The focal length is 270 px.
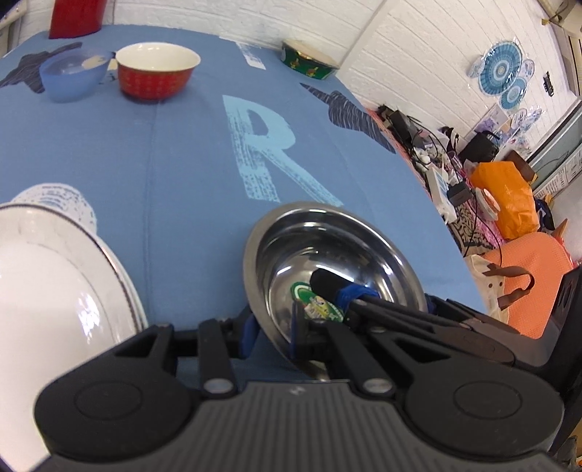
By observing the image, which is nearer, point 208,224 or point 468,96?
point 208,224

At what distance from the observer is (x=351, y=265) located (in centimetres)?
21.7

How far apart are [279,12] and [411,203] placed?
593 mm

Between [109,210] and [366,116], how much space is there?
55.8 centimetres

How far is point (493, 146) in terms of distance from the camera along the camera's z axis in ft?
3.578

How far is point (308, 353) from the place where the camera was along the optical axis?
3.80 inches

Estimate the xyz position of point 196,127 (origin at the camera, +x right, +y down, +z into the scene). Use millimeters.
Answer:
(-117, -129, 270)

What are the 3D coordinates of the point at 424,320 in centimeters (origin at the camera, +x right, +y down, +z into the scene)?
(6.3, 4.0, 12.4)

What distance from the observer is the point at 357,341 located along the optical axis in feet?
0.279

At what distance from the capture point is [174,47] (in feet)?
0.871

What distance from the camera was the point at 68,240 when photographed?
11.5 centimetres

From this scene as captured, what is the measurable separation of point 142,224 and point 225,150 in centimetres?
12.9

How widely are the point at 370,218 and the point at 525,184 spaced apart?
125.4cm

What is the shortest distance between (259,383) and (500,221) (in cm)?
122.4

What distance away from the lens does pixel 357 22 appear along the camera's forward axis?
1.895ft

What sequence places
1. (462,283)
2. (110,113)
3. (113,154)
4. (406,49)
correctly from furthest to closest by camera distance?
(406,49) → (462,283) → (110,113) → (113,154)

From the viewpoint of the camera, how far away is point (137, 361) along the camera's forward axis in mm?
61

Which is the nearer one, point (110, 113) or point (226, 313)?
point (226, 313)

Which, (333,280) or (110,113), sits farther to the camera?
(110,113)

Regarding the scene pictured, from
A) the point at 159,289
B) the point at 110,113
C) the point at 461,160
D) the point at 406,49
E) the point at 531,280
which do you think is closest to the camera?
the point at 159,289

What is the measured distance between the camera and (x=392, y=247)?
20.9 centimetres

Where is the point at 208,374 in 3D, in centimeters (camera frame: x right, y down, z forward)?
(-2.4, 3.5, 6.3)

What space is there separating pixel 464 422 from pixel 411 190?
1.448 feet
